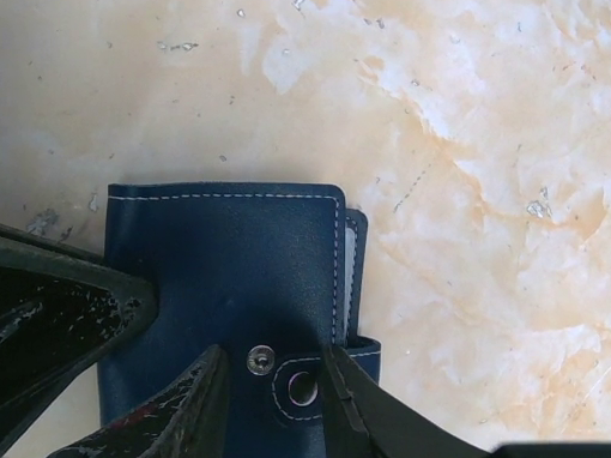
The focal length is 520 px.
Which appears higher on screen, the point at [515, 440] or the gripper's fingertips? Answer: the gripper's fingertips
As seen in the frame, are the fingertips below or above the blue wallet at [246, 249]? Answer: below
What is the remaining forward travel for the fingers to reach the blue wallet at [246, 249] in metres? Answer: ~0.022 meters
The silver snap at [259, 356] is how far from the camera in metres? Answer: ~0.153 meters
